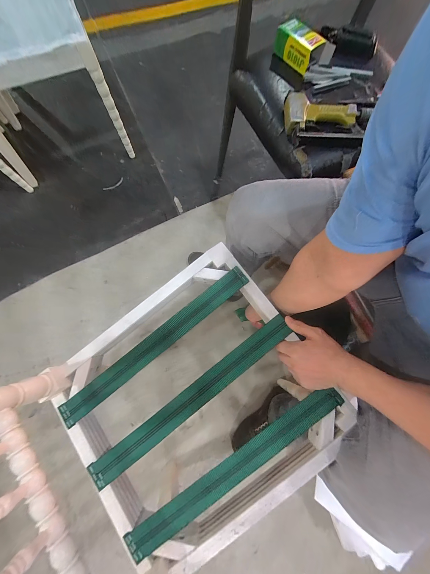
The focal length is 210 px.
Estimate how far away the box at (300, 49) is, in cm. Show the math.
Edges: (277, 29), (312, 54)
Actual size ≈ 11.6 cm
Apparent size = sqrt((312 - 277)^2 + (54 - 29)^2) = 43 px
Distance = focal length * actual size / apparent size = 210 * 11.6 / 43 = 56.7 cm
